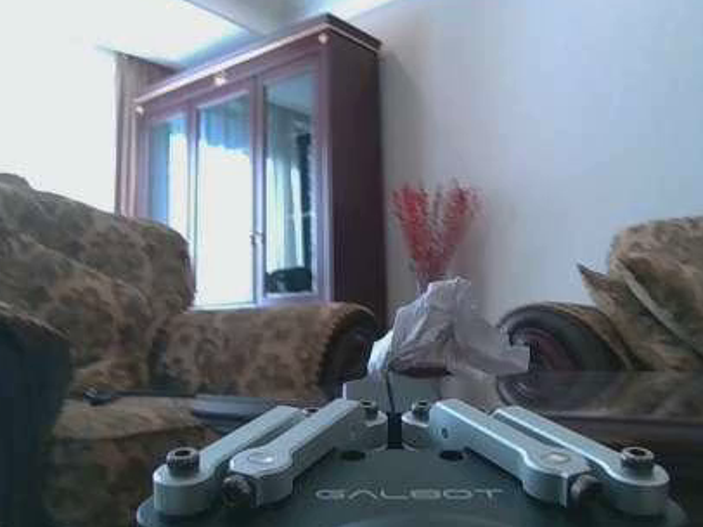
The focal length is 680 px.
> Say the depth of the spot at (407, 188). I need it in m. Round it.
2.94 meters
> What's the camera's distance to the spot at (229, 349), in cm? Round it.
173 centimeters
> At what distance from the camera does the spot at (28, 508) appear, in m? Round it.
1.04 meters
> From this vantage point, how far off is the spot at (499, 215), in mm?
2929 millimeters
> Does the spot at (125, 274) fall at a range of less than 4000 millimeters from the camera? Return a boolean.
true
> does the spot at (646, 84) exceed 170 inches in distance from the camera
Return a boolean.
false
